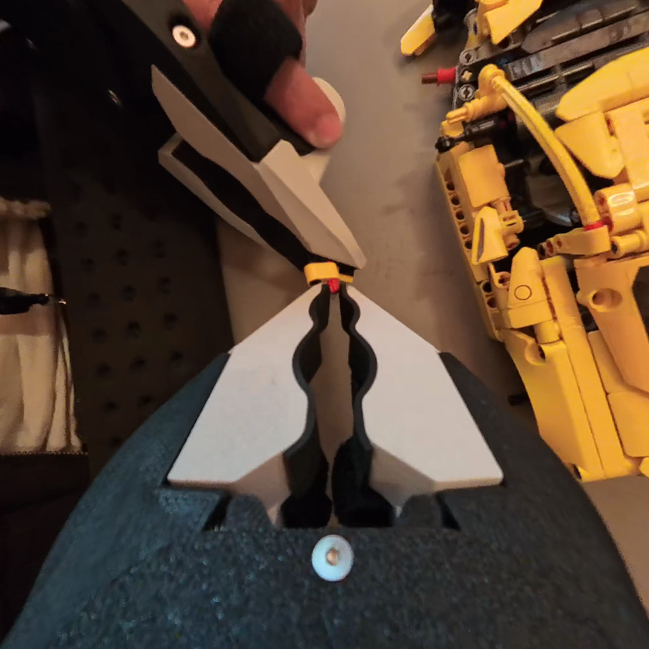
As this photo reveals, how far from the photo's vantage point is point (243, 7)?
0.323ft

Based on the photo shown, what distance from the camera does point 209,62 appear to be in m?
0.102

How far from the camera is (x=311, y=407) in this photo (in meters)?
0.079

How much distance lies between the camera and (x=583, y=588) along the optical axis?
0.158ft

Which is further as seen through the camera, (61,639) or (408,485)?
(408,485)

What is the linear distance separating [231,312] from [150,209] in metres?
0.073

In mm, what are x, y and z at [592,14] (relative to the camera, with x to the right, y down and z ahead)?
(105, -122, 128)

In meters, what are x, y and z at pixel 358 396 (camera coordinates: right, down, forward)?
(0.009, 0.018, 0.084)

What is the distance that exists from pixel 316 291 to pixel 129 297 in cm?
13.1

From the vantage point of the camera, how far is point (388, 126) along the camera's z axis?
18.7cm

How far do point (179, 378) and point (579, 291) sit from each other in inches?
7.67

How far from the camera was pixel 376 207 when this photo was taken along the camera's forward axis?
7.44 inches

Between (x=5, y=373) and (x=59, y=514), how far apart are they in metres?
0.105

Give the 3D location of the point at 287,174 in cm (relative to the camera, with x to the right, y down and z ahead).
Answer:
(-1.3, -5.5, 12.4)

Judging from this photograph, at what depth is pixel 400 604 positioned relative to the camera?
4.5 cm

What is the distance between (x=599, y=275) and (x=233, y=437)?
5.05 inches

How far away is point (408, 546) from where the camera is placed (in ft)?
0.165

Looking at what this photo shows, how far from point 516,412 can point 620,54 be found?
0.517 ft

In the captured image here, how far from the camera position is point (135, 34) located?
0.099 m

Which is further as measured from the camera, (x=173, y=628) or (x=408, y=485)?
(x=408, y=485)
